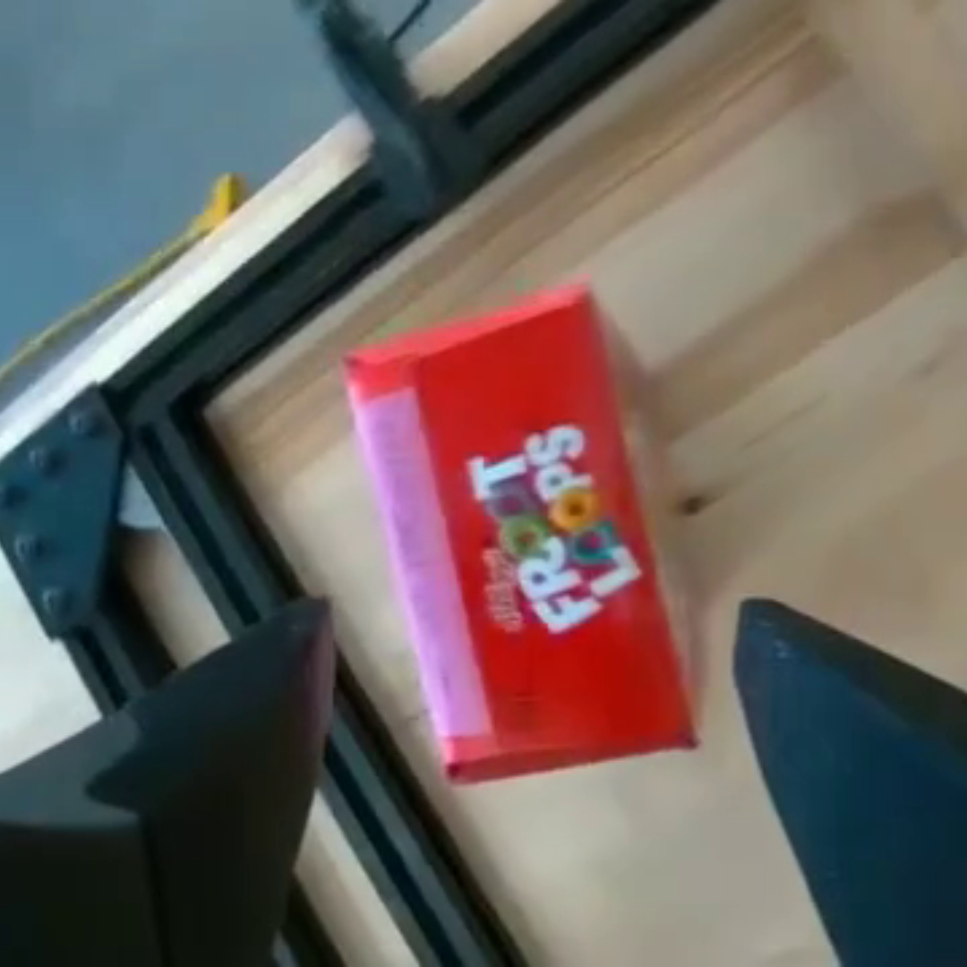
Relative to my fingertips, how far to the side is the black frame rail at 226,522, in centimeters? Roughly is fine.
9 to the left
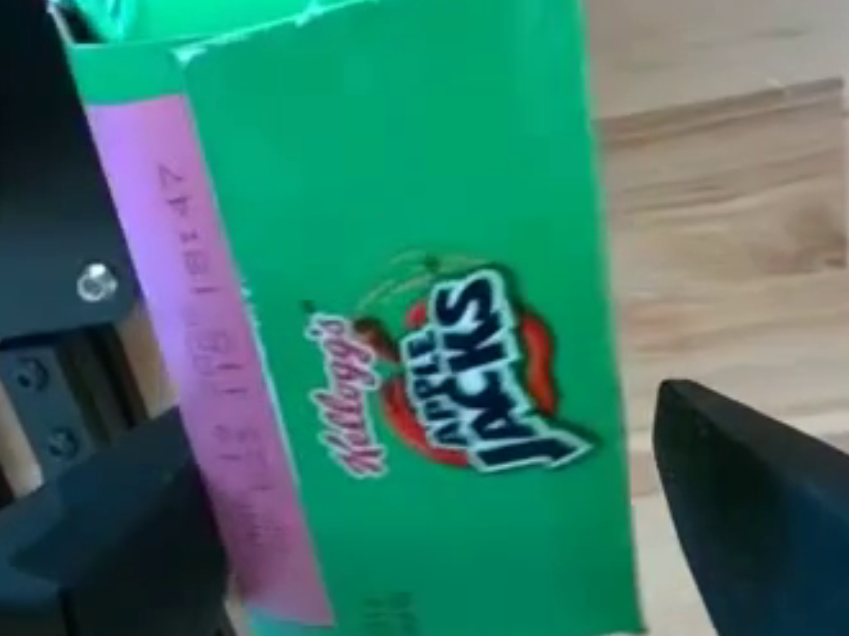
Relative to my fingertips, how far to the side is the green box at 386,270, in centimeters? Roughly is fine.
1 to the left
